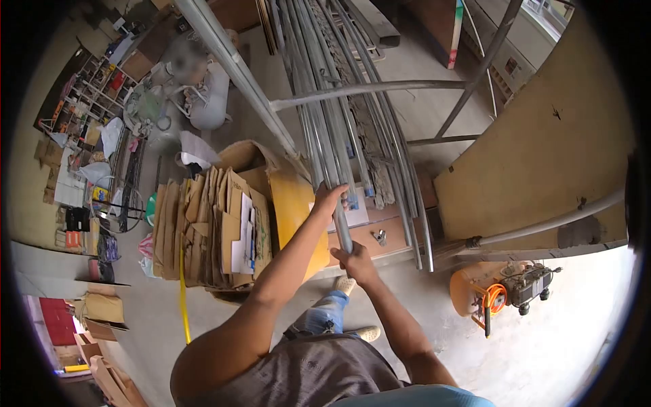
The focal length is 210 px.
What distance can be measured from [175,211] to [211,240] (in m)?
0.215

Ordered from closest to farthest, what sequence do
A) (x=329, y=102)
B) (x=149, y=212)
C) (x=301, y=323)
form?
(x=301, y=323)
(x=329, y=102)
(x=149, y=212)

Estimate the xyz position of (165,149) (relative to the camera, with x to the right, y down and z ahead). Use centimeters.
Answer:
(-143.6, -47.6, 142.5)

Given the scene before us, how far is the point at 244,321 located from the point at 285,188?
0.668 metres

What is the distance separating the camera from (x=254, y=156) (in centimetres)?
91.9

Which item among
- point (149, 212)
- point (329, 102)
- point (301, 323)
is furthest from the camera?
point (149, 212)

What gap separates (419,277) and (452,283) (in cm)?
23.8

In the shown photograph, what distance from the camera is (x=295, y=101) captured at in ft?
1.540

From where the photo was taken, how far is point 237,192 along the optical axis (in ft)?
1.911

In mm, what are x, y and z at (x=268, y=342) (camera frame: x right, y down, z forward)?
(-88, 217, 262)

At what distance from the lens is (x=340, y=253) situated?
505mm

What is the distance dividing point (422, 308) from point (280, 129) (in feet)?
4.706

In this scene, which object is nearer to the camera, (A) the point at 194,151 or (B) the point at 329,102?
(A) the point at 194,151

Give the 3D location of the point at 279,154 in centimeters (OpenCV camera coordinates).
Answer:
(-20.5, -21.6, 91.4)

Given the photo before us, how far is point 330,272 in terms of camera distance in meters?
1.261

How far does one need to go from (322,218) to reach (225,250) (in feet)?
0.840

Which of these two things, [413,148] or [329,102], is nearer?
[329,102]

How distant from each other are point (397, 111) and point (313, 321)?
145.4 centimetres

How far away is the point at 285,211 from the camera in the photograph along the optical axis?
2.797 ft

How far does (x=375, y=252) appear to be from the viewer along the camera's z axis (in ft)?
3.850

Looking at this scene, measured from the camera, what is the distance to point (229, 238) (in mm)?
499

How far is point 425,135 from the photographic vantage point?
5.033ft
